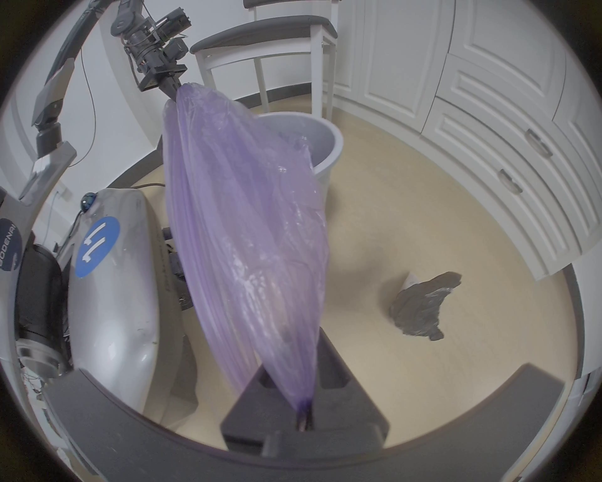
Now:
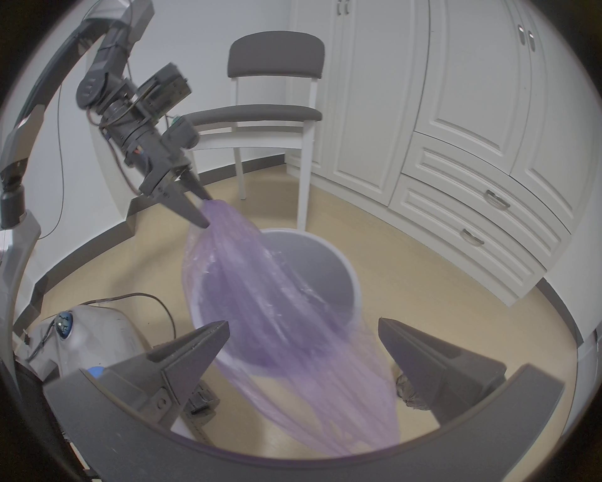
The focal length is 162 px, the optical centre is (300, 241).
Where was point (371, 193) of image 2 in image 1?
[404, 117]
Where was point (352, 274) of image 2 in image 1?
[338, 137]
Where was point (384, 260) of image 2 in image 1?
[407, 183]
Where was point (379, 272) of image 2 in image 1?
[399, 192]
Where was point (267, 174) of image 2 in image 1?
[297, 101]
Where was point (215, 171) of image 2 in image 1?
[242, 100]
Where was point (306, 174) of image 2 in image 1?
[317, 76]
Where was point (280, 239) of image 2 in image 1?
[279, 122]
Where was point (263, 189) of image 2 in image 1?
hidden
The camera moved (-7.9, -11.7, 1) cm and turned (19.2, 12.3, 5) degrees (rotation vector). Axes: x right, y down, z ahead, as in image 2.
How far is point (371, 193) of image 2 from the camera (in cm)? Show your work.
Same point in image 1: (404, 117)
Lens distortion: too large to triangulate
Depth ≈ 75.8 cm
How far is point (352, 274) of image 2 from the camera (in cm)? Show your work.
Same point in image 1: (338, 137)
Lens distortion: too large to triangulate
Depth ≈ 22.5 cm
